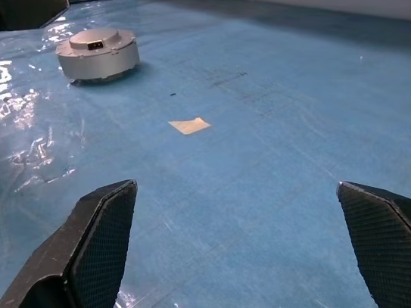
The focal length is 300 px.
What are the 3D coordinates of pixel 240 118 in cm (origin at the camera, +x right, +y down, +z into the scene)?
(3.1, -3.2, 26.7)

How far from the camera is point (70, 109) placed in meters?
0.30

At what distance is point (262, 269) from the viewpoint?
0.15 m

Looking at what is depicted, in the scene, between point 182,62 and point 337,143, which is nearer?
point 337,143

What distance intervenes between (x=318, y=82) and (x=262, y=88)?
6.1cm

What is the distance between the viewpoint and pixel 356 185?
9.1 cm

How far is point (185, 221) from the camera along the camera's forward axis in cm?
17.4

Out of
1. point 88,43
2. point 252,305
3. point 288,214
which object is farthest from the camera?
point 88,43

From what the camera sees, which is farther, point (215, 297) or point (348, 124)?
point (348, 124)

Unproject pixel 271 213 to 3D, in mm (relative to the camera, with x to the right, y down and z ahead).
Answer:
(40, 35, 176)

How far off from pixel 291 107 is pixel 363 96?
76 mm

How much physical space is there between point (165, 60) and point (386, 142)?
28.2 centimetres

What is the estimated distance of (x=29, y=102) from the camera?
0.32 m

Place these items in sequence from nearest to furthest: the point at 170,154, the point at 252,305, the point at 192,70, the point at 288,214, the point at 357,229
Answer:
the point at 357,229 < the point at 252,305 < the point at 288,214 < the point at 170,154 < the point at 192,70

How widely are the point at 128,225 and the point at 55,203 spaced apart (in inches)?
4.90

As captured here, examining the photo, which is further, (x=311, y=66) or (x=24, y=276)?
(x=311, y=66)

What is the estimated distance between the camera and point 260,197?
7.34 inches

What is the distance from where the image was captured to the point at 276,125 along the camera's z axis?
0.26 meters

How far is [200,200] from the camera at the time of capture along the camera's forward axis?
0.615 feet

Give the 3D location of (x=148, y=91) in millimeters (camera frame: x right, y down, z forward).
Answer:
(-61, -67, 321)

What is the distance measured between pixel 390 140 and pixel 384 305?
0.623 ft

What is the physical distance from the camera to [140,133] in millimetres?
254

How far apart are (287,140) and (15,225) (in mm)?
197
